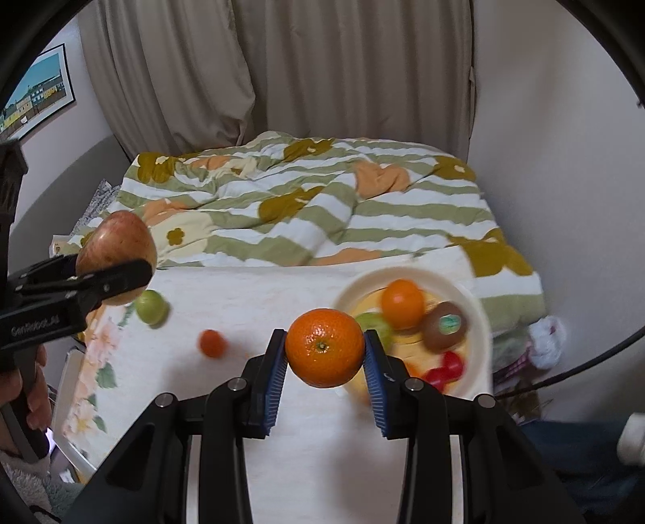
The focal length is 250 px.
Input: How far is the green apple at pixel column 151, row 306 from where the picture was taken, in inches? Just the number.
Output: 11.9
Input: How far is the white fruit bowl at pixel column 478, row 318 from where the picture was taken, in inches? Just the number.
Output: 10.1
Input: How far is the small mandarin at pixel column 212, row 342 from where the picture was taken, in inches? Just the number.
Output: 10.9
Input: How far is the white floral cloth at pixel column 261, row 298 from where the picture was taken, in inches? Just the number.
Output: 13.6
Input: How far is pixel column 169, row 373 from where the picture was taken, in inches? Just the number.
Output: 10.9
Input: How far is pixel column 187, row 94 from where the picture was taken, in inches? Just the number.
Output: 35.2
